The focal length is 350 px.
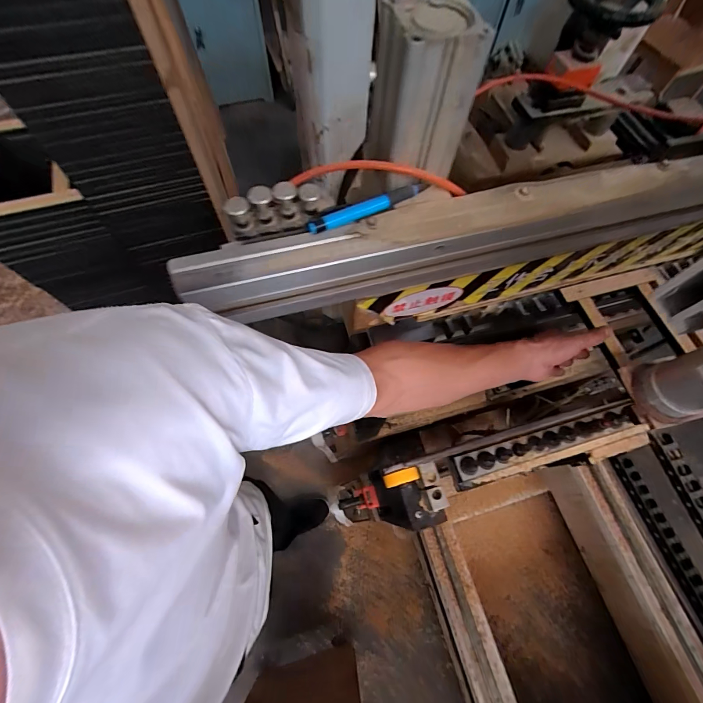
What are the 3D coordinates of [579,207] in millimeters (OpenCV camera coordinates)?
(231, -146, 350)

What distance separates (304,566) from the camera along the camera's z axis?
1.349 meters

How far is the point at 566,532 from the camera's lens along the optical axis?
1.434 meters

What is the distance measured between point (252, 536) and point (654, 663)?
149.2cm

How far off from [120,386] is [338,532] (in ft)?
4.545

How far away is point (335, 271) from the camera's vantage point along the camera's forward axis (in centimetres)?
33.3

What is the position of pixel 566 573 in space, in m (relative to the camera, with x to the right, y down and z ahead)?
(0.860, 0.889, 1.381)

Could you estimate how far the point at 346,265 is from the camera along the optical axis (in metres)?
0.327

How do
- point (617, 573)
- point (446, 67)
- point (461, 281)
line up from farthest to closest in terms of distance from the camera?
point (617, 573)
point (461, 281)
point (446, 67)

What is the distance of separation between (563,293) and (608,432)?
28.5 centimetres

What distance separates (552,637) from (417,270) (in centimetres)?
163.0

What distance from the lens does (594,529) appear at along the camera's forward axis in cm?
120.6

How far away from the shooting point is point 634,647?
1161mm

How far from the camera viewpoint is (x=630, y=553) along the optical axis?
44.75 inches

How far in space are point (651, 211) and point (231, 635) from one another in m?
0.655

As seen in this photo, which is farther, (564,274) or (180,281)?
(564,274)

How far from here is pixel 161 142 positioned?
533 millimetres

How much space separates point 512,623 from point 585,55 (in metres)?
1.672

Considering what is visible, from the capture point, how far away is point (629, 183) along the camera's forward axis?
0.358 metres

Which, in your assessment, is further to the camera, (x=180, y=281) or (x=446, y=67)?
(x=180, y=281)

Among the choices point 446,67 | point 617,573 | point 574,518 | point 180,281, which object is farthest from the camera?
point 574,518

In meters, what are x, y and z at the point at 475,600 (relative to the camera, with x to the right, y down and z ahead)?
(0.373, 0.750, 1.037)

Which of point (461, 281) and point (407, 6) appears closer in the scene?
point (407, 6)
